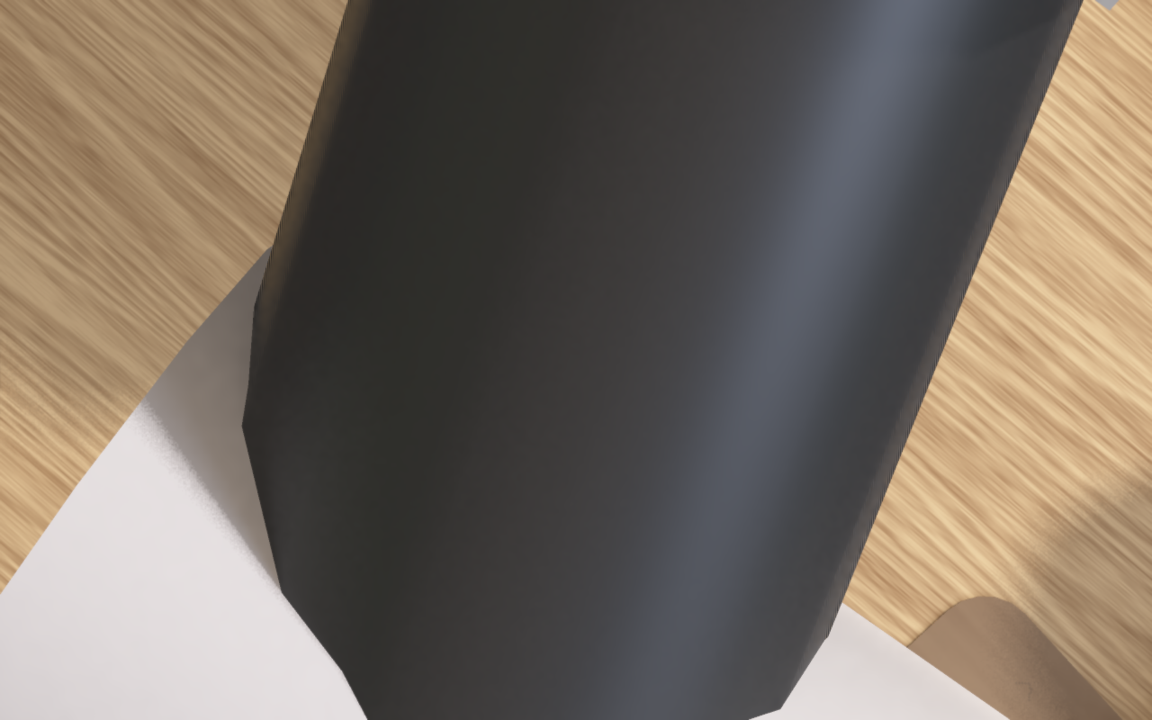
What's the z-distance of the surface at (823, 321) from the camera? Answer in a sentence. The distance from the camera to the surface at (823, 321) is 47.9 cm.
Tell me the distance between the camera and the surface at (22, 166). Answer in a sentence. Measured from the camera, the surface at (22, 166) is 95.8 cm away.
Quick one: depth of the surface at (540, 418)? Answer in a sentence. From where the picture was taken, the surface at (540, 418) is about 48.2 cm away.
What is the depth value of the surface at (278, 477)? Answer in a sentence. Measured from the camera, the surface at (278, 477) is 50.6 cm away.
